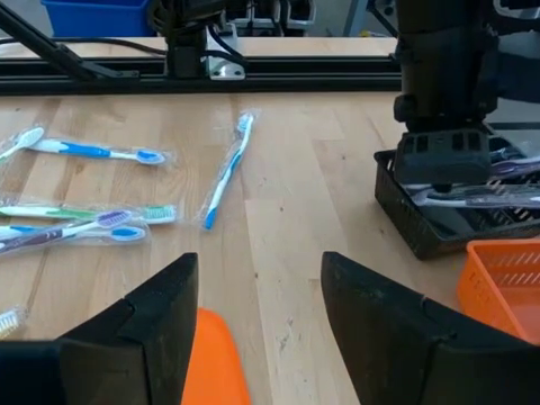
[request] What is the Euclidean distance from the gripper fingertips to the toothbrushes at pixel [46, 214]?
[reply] 305 mm
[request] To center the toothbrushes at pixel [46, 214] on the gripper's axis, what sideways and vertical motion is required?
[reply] 184 mm to the left, 78 mm down
